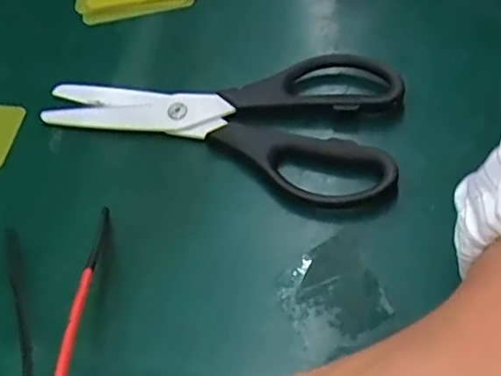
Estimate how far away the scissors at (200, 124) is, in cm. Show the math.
Edges: (52, 93), (403, 93)
Real size across the view ≈ 18.5 cm
Size in pixels = 403 − 52 = 351 px
Focal length ≈ 610 px
Depth = focal length × real size ÷ size in pixels = 610 × 18.5 ÷ 351 = 32.2 cm
